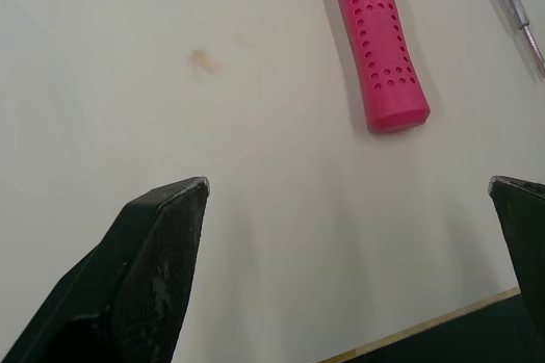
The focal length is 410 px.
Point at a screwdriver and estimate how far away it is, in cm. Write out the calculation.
Position in the image: (393, 97)
Edge pixels: (344, 20), (396, 7)
Size in the image = sqrt((396 - 344)**2 + (20 - 7)**2) = 54 px
Actual size ~ 2.1 cm
Distance = focal length * actual size / size in the image = 410 * 2.1 / 54 = 15.9 cm
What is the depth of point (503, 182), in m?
0.096
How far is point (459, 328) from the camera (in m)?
0.146
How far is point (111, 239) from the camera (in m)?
0.065
